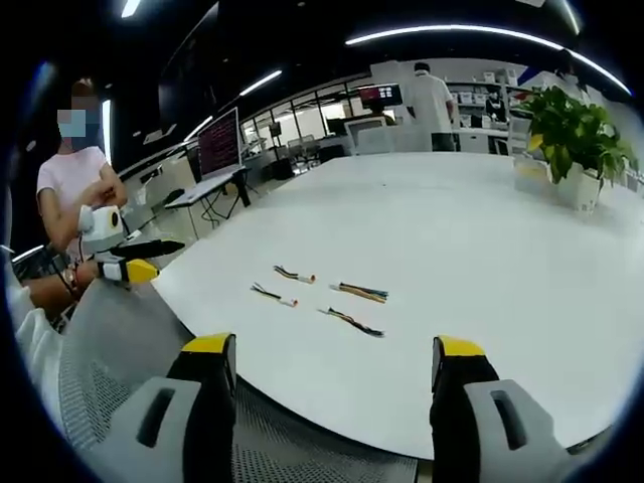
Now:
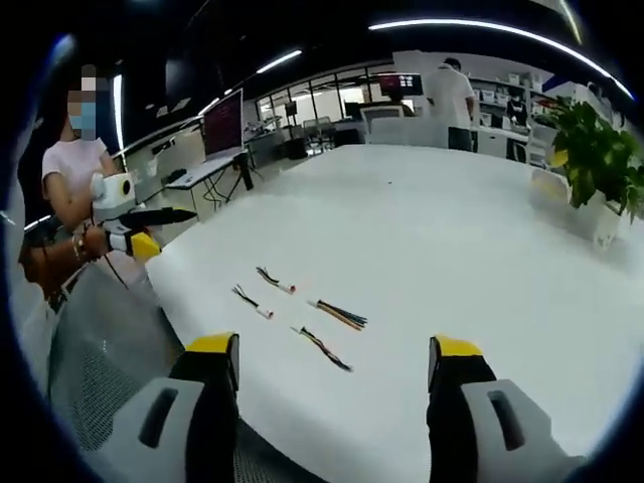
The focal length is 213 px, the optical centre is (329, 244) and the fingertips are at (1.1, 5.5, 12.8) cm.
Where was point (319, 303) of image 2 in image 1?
[342, 285]
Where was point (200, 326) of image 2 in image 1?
[217, 325]
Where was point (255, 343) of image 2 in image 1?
[282, 329]
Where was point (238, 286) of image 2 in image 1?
[257, 284]
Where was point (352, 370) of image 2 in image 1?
[384, 335]
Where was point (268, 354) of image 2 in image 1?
[298, 336]
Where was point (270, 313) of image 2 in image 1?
[294, 301]
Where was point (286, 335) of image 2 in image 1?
[313, 317]
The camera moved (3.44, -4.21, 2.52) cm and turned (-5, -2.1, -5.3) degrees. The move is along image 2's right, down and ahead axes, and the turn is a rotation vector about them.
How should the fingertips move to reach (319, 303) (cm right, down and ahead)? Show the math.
In image 1: (342, 285)
Lens distortion: small
Corrected for the turn = (342, 285) rotated by (5, 2.1, 5.3) degrees = (347, 267)
Disparity in y = 267 - 303 = -36 px
Pixels from centre = 267 - 244 = 23 px
Depth = (focal length * move down - pixels from centre * move ahead) / disparity = (213 * (-4.21) - 23 * 2.52) / (-36) = (-896.73 - 57.96) / (-36) = -954.69 / (-36) = 26.5 cm
Right of the camera ≈ -1.2 cm
Down from the camera ≈ 7.5 cm
From the fingertips = (right, down, depth) - fingertips = (-1.2, 7.5, 26.5) - (1.1, 5.5, 12.8) = (-2.3, 2.0, 13.7) cm
If I closed now, would that point be between the fingertips? no
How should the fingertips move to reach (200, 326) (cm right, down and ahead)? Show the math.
In image 1: (217, 325)
Lens distortion: too large to triangulate
Depth ≈ 25.8 cm
Right of the camera ≈ -19.1 cm
Down from the camera ≈ 12.2 cm
From the fingertips = (right, down, depth) - fingertips = (-19.1, 12.2, 25.8) - (1.1, 5.5, 12.8) = (-20.2, 6.7, 13.0) cm
If I closed now, would that point be between the fingertips? no
